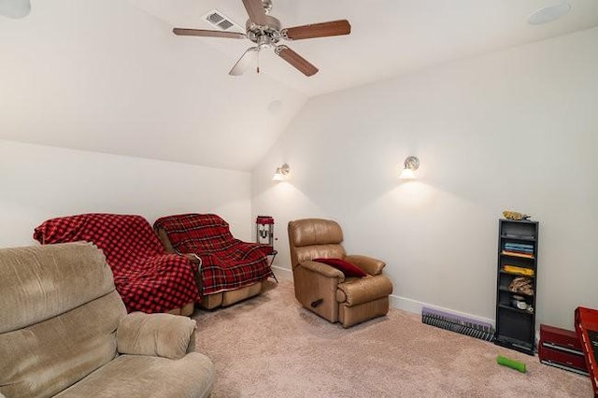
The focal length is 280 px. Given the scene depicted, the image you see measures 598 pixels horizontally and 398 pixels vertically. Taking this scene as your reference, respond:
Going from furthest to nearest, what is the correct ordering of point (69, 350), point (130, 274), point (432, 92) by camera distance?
point (432, 92) → point (130, 274) → point (69, 350)

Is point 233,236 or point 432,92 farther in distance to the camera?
point 233,236

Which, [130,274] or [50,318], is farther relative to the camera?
[130,274]

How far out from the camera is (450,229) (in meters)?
3.08

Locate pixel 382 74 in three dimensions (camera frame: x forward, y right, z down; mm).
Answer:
(3400, 1004, -1498)

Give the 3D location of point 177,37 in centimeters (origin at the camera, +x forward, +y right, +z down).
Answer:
(261, -112, -149)

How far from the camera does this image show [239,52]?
2971 mm

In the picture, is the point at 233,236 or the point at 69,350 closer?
the point at 69,350

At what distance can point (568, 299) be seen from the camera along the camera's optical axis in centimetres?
249

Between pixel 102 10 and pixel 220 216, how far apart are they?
303 cm

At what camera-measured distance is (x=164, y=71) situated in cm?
284

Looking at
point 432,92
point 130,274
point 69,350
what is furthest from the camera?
point 432,92

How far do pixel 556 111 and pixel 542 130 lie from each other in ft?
0.60

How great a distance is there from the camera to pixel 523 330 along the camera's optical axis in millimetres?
2541

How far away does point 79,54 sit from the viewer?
2.34 metres

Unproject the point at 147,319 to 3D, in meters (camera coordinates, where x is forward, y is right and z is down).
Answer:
(1.72, -0.92, 0.73)

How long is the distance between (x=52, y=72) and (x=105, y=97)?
0.44 meters

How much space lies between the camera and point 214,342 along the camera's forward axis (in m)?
2.54

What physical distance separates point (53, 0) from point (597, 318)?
4.47 m

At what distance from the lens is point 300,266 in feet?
10.9

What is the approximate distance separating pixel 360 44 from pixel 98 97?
8.46 feet

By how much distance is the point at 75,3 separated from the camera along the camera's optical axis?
2035mm

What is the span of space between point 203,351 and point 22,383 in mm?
1273
